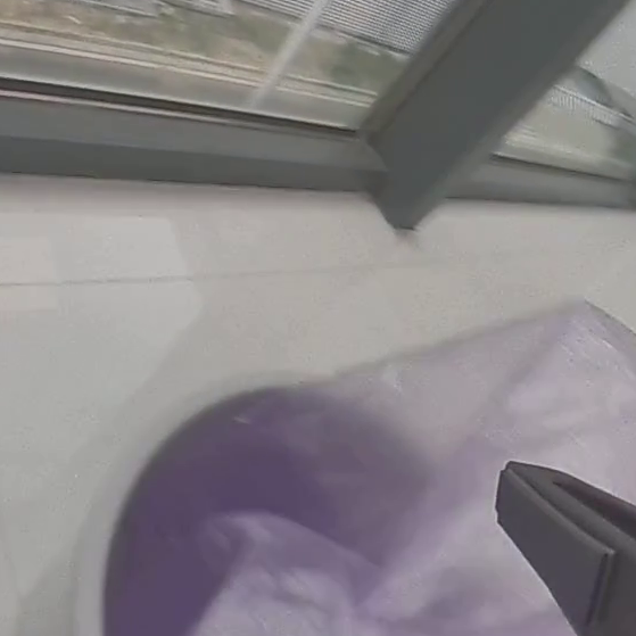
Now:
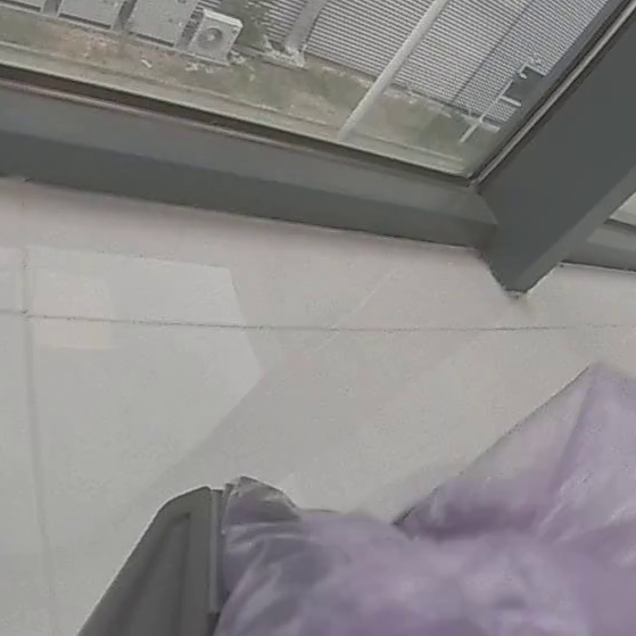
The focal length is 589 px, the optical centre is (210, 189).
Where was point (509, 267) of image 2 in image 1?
[400, 209]
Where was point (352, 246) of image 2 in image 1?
[248, 200]
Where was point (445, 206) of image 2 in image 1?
[337, 158]
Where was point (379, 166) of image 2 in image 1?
[272, 126]
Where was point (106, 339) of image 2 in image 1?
[28, 301]
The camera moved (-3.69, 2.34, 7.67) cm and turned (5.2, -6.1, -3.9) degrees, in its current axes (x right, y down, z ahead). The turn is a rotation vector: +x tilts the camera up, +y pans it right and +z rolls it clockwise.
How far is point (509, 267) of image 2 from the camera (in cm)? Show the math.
Same point in image 1: (400, 209)
Lens distortion: too large to triangulate
Estimated depth ≈ 73.5 cm
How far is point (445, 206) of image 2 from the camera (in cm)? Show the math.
Same point in image 1: (337, 158)
Lens distortion: too large to triangulate
Estimated depth ≈ 72.2 cm
